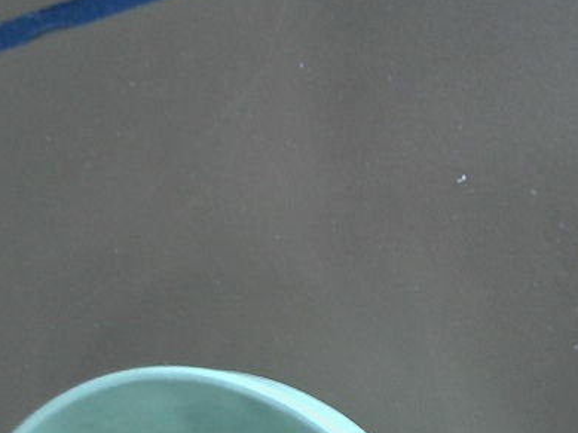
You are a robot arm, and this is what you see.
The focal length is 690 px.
Depth reading at point column 391, row 286? Give it in inches. Leave out the unit.
7.9
how far point column 244, row 48 from point column 164, row 268
Give it in inches. Leave out the unit.
3.0
Point column 363, row 75 — depth? Give it in inches. Leave out the unit.
8.1
Tell me the distance from the camera to point column 164, row 268. Give it in inches. Leave out the unit.
9.0
Which sits closer to the camera, point column 559, row 151 or point column 283, row 20, in this frame?
point column 559, row 151
Estimate the distance that separates point column 283, row 20 and point column 30, row 363. Give it in inches. Leave out the unit.
5.8
If I'm looking through this camera, how far away is point column 30, row 363? Give it in inches. Leave out the unit.
9.8
Could you tell me how far apart point column 363, row 75 and point column 559, row 151 really are? Give it in inches. Leave out the unit.
2.4
